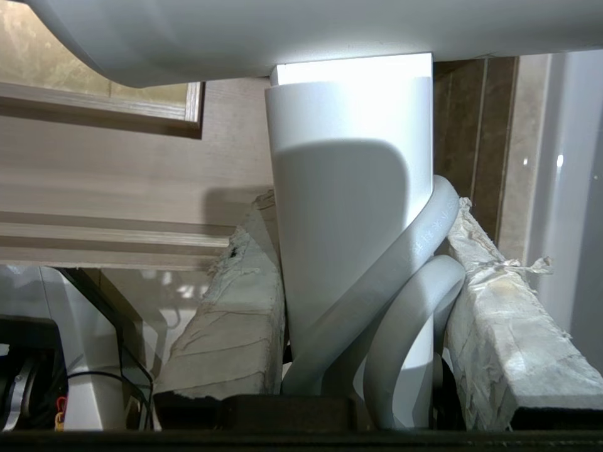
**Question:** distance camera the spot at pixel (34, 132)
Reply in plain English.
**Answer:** Roughly 63.9 cm.

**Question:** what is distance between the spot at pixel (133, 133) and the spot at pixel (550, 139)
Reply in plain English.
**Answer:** They're about 62.0 cm apart.

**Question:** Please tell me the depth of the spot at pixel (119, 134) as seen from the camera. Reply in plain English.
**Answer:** Roughly 66.8 cm from the viewpoint.

